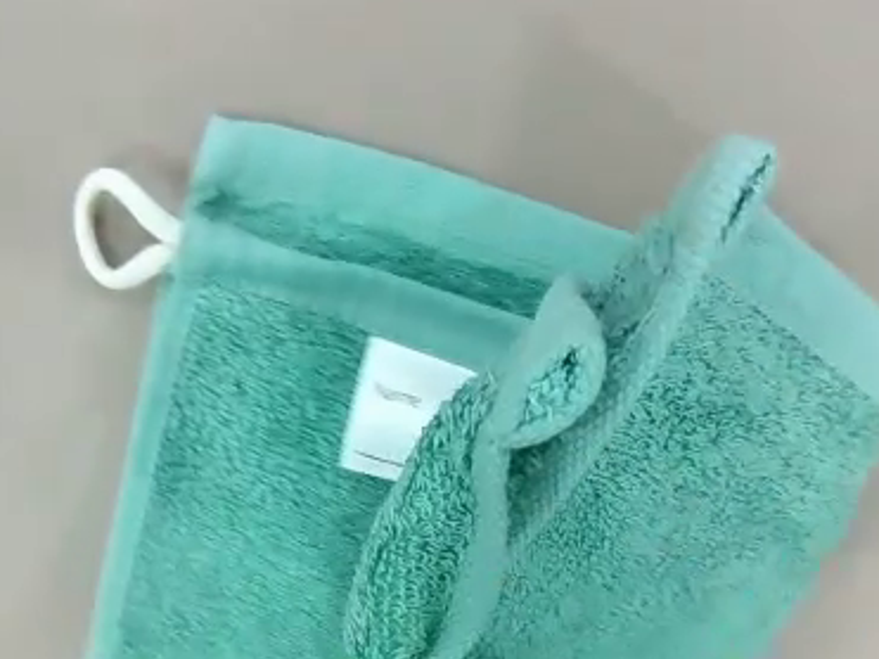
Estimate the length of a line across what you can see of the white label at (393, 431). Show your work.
True size ≈ 3.2 cm
Edge pixels: (378, 477), (421, 354)
Size in the image = √((421 - 378)² + (477 - 354)²) = 130 px
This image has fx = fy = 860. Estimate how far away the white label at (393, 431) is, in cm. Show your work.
Distance from the camera = focal length × true size / size in the image = 860 × 3.2 / 130 = 21.2 cm
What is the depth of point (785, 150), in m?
0.197
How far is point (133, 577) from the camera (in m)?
0.226
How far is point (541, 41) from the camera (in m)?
0.187
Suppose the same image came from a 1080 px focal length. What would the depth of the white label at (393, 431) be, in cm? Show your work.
Distance from the camera = focal length × true size / size in the image = 1080 × 3.2 / 130 = 26.6 cm
